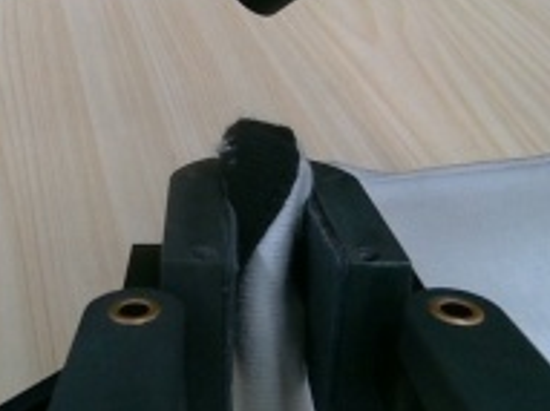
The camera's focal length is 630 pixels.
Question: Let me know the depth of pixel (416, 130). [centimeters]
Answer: 25.6

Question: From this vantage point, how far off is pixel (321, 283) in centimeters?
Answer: 8.6

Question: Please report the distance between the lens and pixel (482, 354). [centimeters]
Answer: 6.7

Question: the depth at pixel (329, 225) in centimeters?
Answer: 8.8

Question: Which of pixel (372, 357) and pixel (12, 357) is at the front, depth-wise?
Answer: pixel (372, 357)

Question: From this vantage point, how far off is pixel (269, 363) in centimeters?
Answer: 9.1

